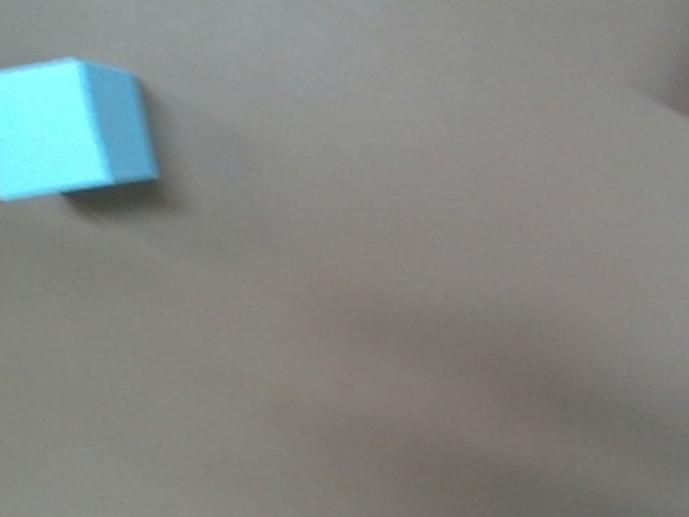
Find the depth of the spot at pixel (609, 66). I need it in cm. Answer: about 39.4 cm
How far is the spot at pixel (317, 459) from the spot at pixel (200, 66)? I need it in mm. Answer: about 248 mm
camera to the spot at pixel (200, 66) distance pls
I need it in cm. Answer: about 42.3 cm
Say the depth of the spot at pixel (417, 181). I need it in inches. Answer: about 16.4 in
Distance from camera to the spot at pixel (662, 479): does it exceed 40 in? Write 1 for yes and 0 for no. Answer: 0
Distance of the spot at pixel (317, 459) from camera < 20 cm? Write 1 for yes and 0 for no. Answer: 0
